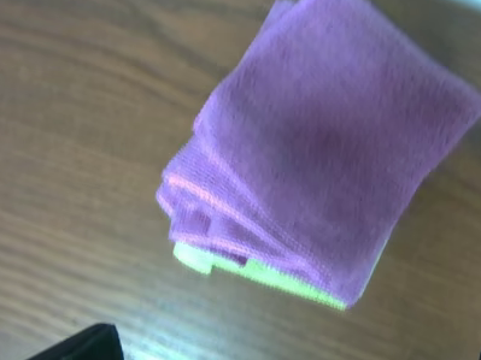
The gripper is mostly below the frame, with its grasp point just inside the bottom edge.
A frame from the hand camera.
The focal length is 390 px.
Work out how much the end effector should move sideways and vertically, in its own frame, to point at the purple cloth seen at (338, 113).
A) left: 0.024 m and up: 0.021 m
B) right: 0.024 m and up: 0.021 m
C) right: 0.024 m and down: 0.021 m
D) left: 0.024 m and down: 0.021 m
B

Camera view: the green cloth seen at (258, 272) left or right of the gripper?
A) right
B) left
B

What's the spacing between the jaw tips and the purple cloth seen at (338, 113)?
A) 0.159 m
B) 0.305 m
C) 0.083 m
A

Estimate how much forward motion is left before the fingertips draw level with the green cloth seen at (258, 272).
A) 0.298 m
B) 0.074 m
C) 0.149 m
C

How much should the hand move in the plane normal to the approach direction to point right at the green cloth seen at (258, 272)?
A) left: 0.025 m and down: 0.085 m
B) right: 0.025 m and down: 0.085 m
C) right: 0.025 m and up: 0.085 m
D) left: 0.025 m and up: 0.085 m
A

